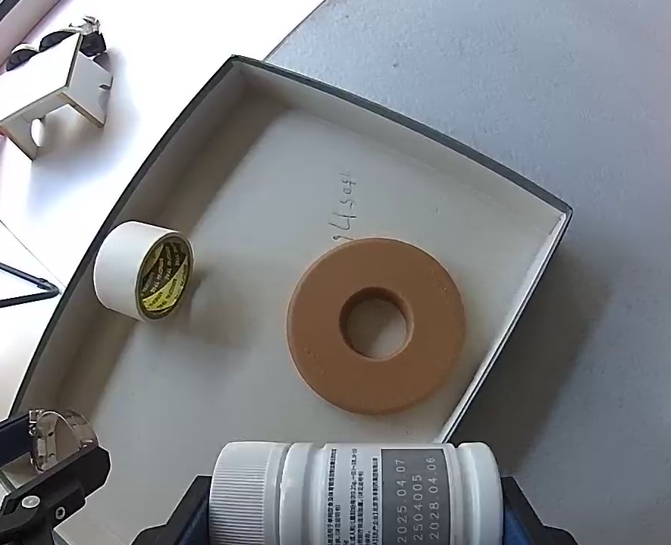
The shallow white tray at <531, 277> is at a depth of 209 mm.
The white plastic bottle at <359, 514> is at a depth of 89 mm.
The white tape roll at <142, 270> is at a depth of 198 mm.
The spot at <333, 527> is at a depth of 88 mm.
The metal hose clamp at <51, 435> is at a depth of 168 mm.
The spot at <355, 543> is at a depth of 86 mm.
